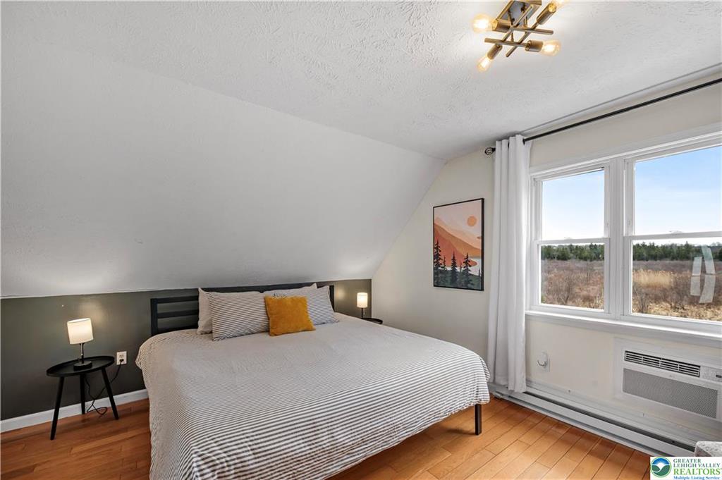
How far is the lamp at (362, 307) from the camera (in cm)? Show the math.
Edges: (362, 292), (362, 318)
Real size ≈ 36.4 cm
Apparent size = 318 − 292 = 26 px
Focal length ≈ 280 px
Distance = focal length × real size ÷ apparent size = 280 × 36.4 ÷ 26 = 392.0 cm
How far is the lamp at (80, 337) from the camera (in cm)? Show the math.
Edges: (77, 318), (83, 367)
Real size ≈ 37.4 cm
Apparent size = √((83 − 77)² + (367 − 318)²) = 49 px
Distance = focal length × real size ÷ apparent size = 280 × 37.4 ÷ 49 = 213.7 cm
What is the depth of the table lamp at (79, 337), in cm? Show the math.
Edges: (77, 318), (83, 367)
Real size ≈ 37.4 cm
Apparent size = √((83 − 77)² + (367 − 318)²) = 49 px
Distance = focal length × real size ÷ apparent size = 280 × 37.4 ÷ 49 = 213.7 cm
